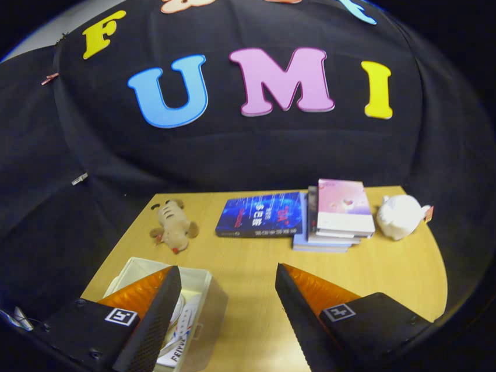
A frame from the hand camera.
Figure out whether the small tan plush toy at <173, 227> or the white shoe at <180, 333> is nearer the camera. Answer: the white shoe
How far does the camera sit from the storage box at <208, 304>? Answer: ~28.4 cm
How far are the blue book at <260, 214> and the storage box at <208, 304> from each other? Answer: ~35.6 cm
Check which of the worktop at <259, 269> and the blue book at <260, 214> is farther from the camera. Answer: the blue book
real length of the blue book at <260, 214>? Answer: ~26.3 cm
